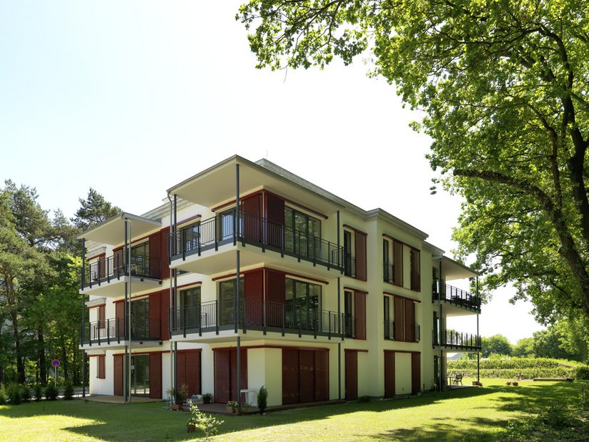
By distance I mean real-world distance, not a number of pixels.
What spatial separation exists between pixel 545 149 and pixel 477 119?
291cm

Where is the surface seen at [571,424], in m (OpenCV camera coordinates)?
(7.36, 5.40, 13.89)

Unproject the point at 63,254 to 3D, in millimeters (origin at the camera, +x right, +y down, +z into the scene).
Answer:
(-21344, 3136, 48203)

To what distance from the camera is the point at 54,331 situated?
144 feet

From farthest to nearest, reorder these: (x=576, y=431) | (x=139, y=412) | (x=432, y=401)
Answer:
(x=432, y=401) → (x=139, y=412) → (x=576, y=431)

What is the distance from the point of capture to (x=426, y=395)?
29552 millimetres

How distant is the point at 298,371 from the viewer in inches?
851

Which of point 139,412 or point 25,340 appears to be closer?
point 139,412

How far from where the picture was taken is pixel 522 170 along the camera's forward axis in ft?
61.8

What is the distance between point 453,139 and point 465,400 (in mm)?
13889

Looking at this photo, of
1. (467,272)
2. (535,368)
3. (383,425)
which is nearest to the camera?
(383,425)

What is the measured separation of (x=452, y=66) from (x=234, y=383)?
14.5 m

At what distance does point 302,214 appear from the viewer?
23.1 metres

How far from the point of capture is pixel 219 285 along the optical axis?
22716 mm

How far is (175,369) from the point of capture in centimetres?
2070

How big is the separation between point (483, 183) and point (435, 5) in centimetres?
767

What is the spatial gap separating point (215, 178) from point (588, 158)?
13462 millimetres

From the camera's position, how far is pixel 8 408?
23.8 meters

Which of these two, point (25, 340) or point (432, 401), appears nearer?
point (432, 401)

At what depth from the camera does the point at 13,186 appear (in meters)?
49.5

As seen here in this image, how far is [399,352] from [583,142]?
1624cm

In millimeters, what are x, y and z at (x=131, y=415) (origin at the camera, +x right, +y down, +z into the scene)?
(-5897, 7033, 18855)
